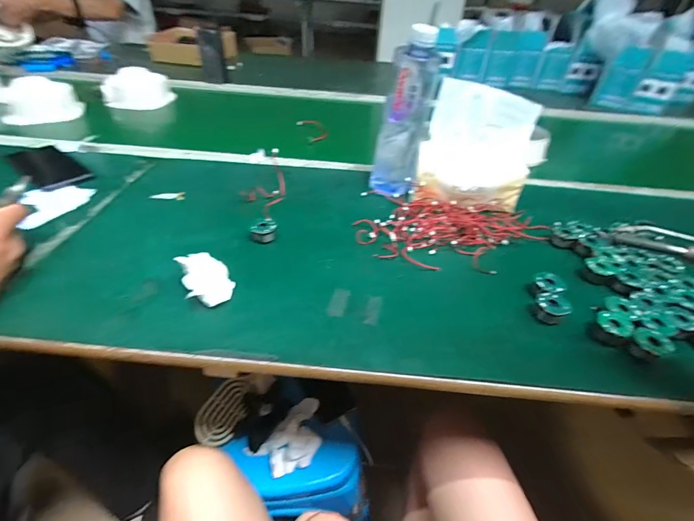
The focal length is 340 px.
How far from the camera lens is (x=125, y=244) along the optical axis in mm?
435

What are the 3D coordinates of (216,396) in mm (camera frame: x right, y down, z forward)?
(-225, 233, 592)

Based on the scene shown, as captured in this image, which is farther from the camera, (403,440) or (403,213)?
(403,440)

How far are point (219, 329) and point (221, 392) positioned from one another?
315 mm

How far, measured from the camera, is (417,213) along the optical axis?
1.675 feet

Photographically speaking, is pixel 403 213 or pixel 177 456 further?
pixel 403 213

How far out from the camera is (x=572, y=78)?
1.134 meters

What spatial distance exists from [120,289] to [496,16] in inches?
49.53

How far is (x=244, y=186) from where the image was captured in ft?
1.826

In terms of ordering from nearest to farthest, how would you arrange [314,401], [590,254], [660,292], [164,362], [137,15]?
[164,362]
[660,292]
[590,254]
[314,401]
[137,15]

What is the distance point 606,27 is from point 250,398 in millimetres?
1444

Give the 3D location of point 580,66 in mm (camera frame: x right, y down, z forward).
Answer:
(764, -635, 1127)

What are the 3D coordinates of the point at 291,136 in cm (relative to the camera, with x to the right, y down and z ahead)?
(-17.5, -38.8, 107.8)

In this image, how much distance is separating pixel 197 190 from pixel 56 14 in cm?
136.1

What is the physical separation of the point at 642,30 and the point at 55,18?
1.936 metres

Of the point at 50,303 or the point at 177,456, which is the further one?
the point at 177,456

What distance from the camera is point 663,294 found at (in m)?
0.392

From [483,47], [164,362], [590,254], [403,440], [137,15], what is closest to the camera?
[164,362]

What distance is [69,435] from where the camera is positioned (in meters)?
0.685

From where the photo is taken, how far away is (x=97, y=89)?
2.665 ft

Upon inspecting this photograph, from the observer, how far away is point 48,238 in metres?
0.430

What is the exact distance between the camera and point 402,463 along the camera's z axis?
0.695 meters

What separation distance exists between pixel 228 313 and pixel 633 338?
0.409 meters
